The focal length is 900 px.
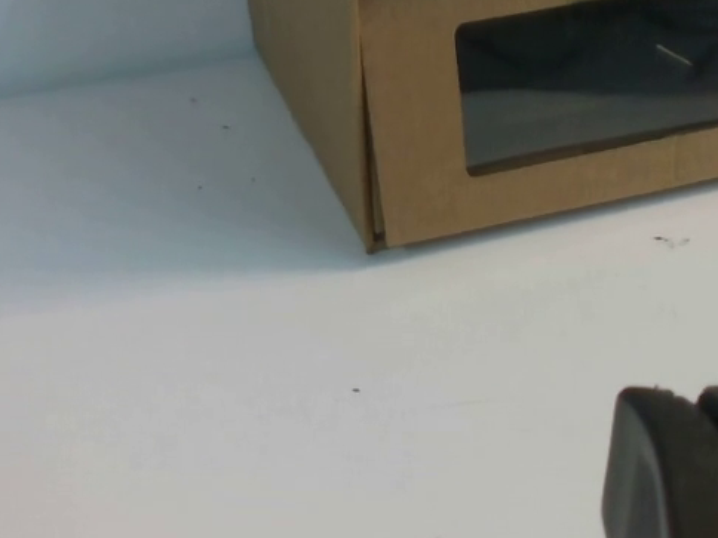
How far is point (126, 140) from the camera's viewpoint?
0.553 metres

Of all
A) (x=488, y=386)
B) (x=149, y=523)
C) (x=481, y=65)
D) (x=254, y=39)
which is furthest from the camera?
(x=254, y=39)

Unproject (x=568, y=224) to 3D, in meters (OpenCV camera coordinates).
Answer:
(0.102, -0.022, 0.442)

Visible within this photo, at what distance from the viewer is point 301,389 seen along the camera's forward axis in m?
0.357

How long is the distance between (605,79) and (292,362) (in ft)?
0.625

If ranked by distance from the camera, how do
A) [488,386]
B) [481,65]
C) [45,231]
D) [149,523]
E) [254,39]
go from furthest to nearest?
[254,39], [45,231], [481,65], [488,386], [149,523]

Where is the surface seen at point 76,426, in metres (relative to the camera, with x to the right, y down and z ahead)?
(-0.109, 0.061, 0.347)

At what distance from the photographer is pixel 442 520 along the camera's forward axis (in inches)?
11.82

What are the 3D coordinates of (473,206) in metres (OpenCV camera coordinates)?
(0.054, -0.029, 0.422)

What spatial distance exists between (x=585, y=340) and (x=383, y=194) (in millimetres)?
108

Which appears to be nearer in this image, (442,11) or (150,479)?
(150,479)

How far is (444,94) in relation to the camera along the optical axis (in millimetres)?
389

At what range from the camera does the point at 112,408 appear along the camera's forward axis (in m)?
0.354

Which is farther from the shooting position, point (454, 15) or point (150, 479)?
point (454, 15)

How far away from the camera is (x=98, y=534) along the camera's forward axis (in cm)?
30.4

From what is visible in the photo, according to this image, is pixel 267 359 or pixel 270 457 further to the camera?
pixel 267 359

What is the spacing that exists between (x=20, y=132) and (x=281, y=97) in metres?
0.168

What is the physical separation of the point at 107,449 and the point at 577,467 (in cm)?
17.1

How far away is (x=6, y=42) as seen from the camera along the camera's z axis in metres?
0.597

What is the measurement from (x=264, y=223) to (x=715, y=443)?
376 millimetres

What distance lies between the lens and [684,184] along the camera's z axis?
464mm

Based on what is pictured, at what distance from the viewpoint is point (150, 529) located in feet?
0.997

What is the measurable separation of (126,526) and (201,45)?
0.411 meters
